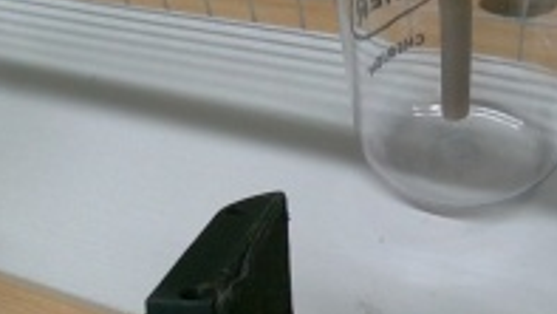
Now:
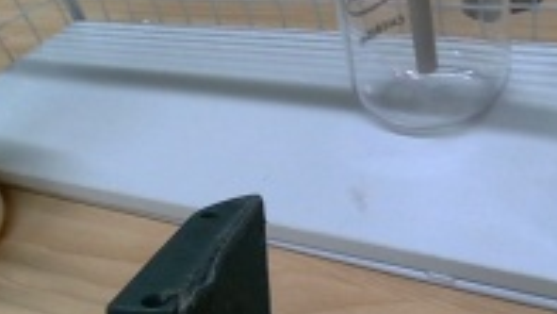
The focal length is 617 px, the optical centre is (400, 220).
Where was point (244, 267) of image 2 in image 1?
on the gripper
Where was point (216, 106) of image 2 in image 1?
[164, 138]
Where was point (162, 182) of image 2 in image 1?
[89, 264]
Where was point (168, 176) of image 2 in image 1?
[97, 254]
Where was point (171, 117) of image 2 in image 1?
[102, 152]
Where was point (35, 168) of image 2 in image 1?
out of view
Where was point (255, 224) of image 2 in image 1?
on the gripper
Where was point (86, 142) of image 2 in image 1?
out of view
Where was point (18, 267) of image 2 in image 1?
out of view
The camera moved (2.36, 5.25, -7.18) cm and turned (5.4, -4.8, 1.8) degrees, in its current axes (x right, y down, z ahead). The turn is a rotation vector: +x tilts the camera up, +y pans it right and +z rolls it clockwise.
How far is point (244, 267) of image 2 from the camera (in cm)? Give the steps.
In image 1: it moves with the camera, so can't triangulate
Depth ≈ 9.0 cm
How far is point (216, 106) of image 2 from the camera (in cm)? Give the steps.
In image 1: (164, 138)
Lens distortion: small
Corrected for the turn = (164, 138) rotated by (-5.4, 4.8, -1.8) degrees = (222, 204)
Disparity in y = 204 − 106 = 98 px
Pixels from centre = 204 − 220 = -16 px
Depth = (focal length × move down − pixels from centre × move ahead) / disparity = (617 × 5.25 − (-16) × (-7.18)) / 98 = (3239.25 − 114.88) / 98 = 3124.37 / 98 = 31.9 cm
